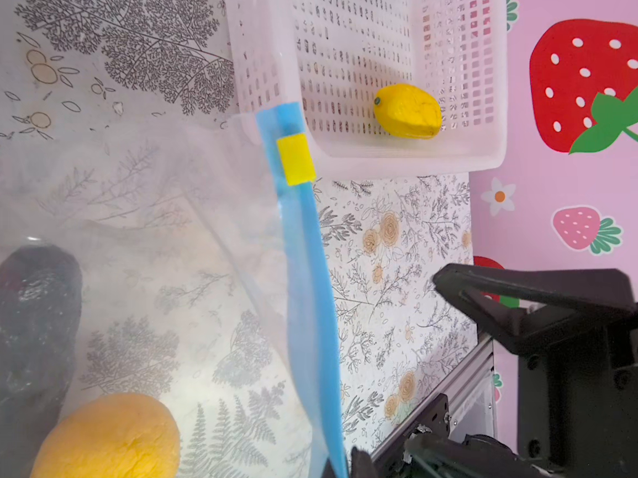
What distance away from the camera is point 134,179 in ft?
0.834

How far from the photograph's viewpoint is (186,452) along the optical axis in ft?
0.908

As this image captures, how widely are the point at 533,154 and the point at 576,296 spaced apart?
536mm

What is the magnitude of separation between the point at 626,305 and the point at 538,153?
0.529 m

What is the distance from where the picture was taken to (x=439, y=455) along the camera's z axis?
0.116 meters

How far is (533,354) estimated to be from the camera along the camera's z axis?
180mm

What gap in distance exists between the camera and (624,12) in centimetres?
48.7

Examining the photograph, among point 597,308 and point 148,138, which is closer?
point 597,308

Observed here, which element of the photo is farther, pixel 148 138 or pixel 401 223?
pixel 401 223

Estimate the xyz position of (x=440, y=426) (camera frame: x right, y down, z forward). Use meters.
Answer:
(0.181, 0.261, 0.523)

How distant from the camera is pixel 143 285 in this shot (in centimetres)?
25.7

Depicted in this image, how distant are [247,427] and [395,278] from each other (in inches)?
9.47

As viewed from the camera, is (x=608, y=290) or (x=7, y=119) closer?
(x=608, y=290)

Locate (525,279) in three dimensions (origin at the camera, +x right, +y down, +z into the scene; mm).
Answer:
(87, 16, 148)

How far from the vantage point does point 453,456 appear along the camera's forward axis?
11.5cm

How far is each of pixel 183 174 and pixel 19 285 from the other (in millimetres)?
112

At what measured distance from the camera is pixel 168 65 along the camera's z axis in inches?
10.61
